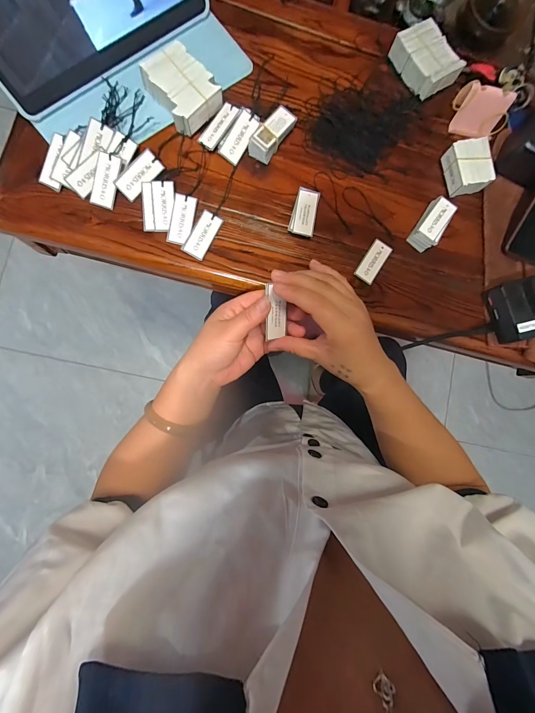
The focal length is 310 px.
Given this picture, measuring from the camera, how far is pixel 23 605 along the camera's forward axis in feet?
0.62

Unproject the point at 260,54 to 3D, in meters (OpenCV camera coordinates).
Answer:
(-0.010, -0.400, 0.409)

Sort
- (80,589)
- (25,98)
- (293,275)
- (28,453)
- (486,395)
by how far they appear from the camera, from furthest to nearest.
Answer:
(486,395) > (28,453) > (25,98) > (293,275) > (80,589)

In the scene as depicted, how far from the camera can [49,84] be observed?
35.3cm

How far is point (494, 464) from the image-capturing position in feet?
3.69

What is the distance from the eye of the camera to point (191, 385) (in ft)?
1.06

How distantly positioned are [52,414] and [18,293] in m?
0.43

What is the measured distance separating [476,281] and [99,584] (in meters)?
0.49

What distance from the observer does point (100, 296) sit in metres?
1.05

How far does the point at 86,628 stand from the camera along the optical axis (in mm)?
166

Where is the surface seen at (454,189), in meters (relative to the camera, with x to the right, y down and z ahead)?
(0.242, -0.217, 0.404)

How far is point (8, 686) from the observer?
0.453 ft

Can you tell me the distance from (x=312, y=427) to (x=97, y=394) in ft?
2.84

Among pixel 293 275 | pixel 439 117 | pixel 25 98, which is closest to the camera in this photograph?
pixel 293 275

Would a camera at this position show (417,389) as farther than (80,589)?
Yes

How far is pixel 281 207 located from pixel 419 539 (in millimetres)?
368

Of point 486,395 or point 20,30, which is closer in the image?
point 20,30

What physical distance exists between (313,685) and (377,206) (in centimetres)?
45.1

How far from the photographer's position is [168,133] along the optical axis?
0.36m

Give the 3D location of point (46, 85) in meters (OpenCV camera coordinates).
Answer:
(-0.253, -0.309, 0.351)

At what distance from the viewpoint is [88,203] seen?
1.180 feet

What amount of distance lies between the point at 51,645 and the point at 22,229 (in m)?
0.39

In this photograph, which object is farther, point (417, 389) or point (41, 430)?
point (417, 389)
